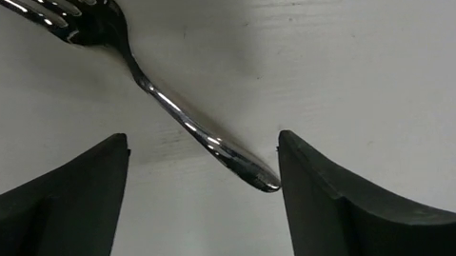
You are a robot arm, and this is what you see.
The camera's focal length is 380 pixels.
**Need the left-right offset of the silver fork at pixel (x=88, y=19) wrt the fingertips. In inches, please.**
1.6 inches to the left

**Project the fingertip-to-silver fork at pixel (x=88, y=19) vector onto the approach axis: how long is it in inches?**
0.9 inches

